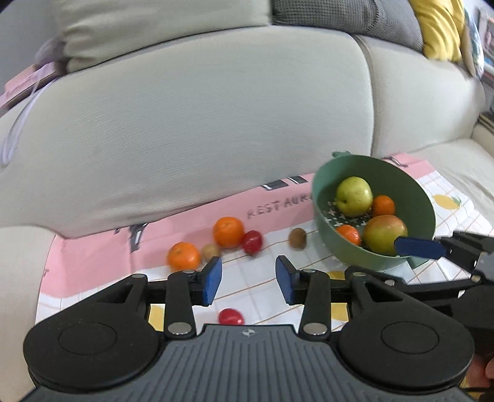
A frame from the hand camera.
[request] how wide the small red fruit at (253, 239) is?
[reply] 3.0 cm
